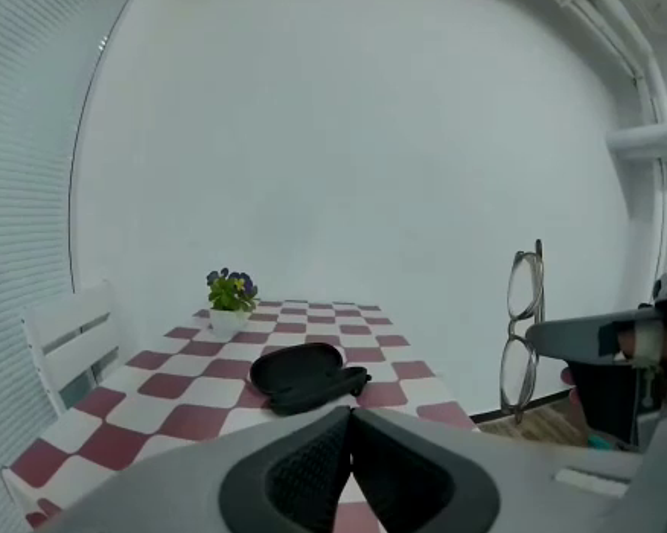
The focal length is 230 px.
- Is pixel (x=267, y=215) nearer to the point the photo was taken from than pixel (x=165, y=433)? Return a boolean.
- false
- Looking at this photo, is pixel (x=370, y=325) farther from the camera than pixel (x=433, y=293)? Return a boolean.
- false
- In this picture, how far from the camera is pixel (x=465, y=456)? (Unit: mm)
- 50 millimetres
